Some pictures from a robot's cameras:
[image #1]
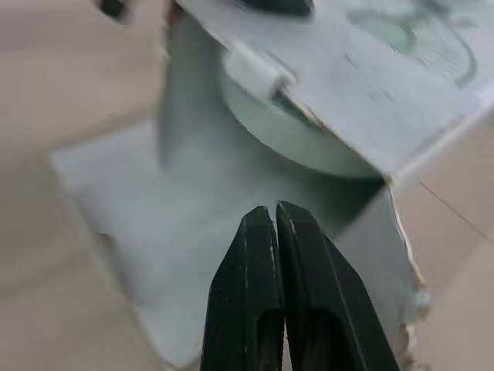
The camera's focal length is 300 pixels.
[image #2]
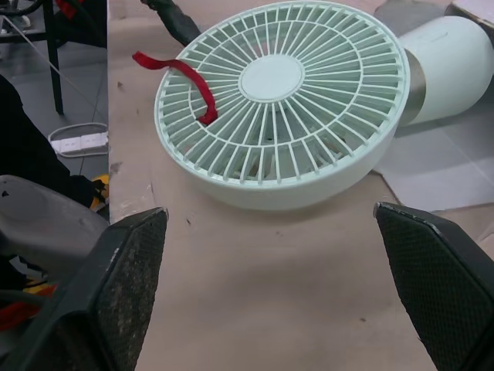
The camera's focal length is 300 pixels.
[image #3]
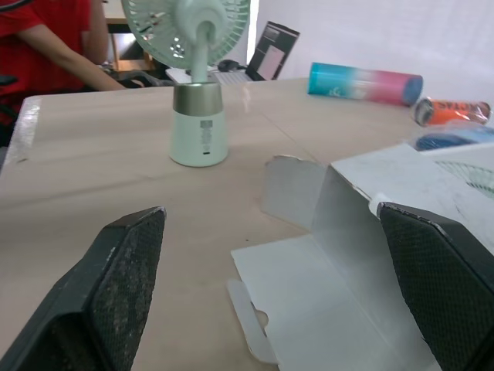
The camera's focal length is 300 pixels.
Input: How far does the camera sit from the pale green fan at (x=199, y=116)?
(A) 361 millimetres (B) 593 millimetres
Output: A
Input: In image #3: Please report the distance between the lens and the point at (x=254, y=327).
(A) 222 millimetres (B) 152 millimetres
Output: A
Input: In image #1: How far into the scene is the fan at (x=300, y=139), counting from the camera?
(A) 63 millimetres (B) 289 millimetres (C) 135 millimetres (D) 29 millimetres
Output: C
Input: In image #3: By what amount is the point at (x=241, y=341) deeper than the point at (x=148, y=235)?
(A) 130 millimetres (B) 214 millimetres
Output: A
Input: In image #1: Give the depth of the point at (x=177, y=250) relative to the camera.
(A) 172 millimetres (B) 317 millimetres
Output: A
